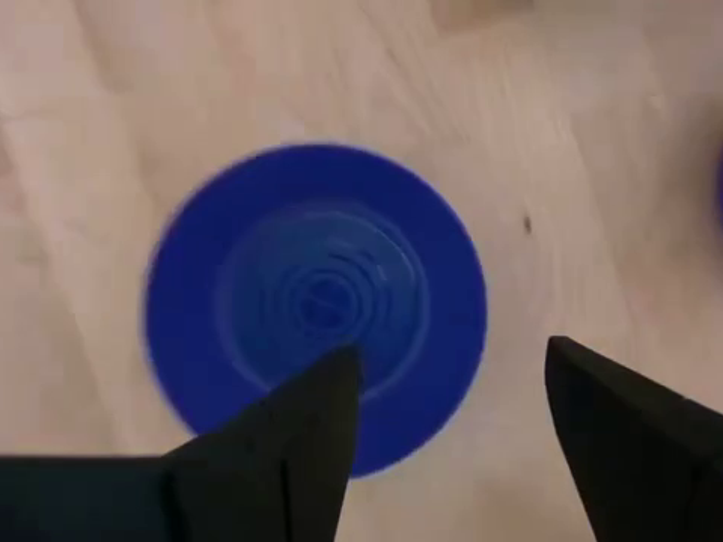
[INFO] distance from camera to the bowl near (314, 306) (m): 0.203
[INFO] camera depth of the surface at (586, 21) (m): 0.213
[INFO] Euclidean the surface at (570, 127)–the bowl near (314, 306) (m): 0.141
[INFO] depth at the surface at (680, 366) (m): 0.221
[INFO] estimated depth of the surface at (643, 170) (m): 0.217
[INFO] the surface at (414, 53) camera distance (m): 0.214
